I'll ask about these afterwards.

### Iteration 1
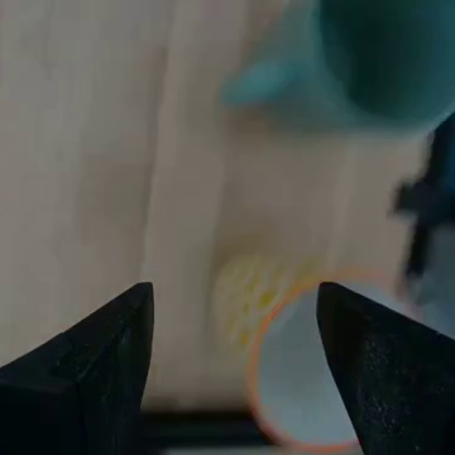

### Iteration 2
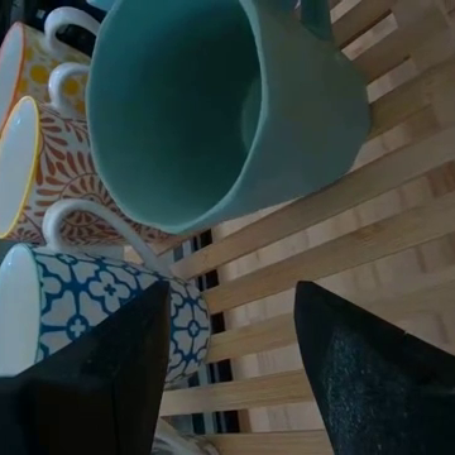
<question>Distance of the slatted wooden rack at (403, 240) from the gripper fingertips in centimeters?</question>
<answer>The gap is 9.4 cm.</answer>
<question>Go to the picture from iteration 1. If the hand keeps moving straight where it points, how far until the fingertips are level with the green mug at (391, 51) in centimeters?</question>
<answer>14.2 cm more.</answer>
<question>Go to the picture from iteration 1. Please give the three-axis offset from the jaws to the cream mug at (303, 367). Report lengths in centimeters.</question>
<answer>Estimate: 3.6 cm right, 6.8 cm down and 6.0 cm forward.</answer>
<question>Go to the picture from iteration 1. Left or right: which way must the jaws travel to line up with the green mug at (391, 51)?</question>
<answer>Hmm, right.</answer>
